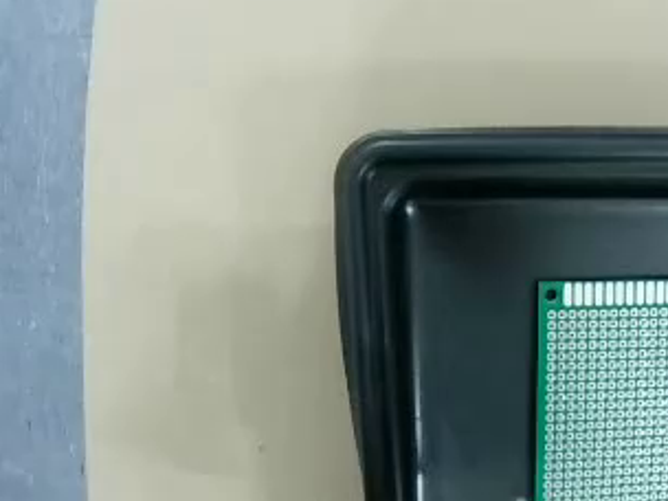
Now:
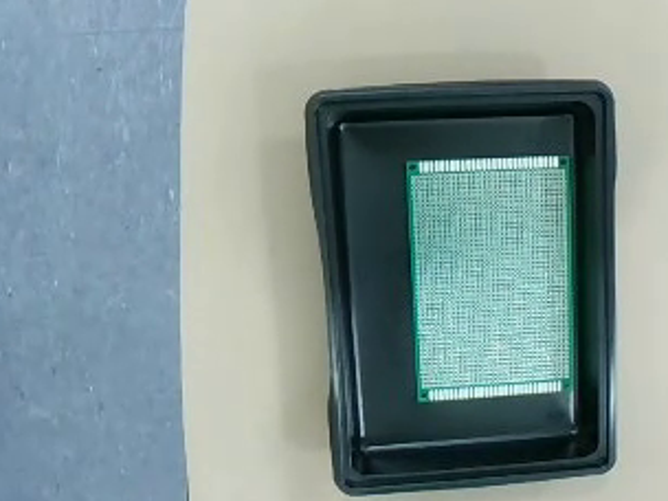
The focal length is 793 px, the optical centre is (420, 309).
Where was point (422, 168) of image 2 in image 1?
[571, 296]
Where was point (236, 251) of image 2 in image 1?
[201, 434]
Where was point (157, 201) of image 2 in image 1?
hidden
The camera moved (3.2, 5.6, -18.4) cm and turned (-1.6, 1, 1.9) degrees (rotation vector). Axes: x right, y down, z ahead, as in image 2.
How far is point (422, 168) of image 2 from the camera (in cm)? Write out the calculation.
Match in image 1: (571, 296)
Lens distortion: small
With the camera's turn undone = (571, 296) rotated by (1.6, -1, -1.9) degrees = (556, 269)
Disparity in x = 556 - 422 = 134 px
Pixels from centre = 556 - 420 = 136 px
Depth = (focal length * move right - pixels from centre * move ahead) / disparity = (793 * 3.2 - 136 * (-18.4)) / 134 = (2537.6 - (-2502.4)) / 134 = 5040 / 134 = 37.6 cm
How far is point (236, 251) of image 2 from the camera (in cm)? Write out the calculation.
Match in image 1: (201, 434)
Lens distortion: too large to triangulate
Depth ~ 37.8 cm
